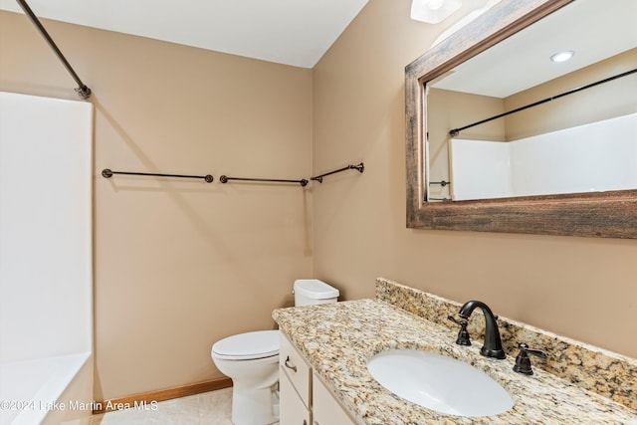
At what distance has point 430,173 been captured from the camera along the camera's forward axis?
4.24 feet

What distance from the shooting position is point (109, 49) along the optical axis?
6.72 feet

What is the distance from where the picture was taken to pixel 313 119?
101 inches

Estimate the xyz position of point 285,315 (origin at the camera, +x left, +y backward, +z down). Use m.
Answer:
(0.14, -1.31, 0.43)

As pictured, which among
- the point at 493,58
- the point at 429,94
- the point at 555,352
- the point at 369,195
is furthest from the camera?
the point at 369,195

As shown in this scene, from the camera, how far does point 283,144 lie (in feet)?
8.19

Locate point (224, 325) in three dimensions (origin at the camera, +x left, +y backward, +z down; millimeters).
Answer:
(682, -2287, 822)

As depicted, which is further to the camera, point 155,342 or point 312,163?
point 312,163

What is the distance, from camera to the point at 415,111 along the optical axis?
1341mm

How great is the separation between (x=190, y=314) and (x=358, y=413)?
71.7 inches

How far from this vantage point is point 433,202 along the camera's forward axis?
1.27m

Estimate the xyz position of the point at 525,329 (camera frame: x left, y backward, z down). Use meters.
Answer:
(-0.59, -0.90, 0.33)

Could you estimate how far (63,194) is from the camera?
6.25 ft

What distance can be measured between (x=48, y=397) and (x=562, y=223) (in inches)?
83.7

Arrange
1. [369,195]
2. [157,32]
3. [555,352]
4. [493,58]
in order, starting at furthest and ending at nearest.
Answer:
[157,32]
[369,195]
[493,58]
[555,352]

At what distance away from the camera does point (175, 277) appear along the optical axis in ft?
7.11

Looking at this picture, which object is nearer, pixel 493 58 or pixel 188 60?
pixel 493 58

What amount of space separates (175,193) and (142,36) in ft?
3.52

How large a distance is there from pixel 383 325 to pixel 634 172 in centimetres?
84

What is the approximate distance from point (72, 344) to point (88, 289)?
13.1 inches

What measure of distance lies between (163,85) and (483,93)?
201 centimetres

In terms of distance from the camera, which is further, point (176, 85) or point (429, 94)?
point (176, 85)

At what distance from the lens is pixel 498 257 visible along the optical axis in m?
1.03
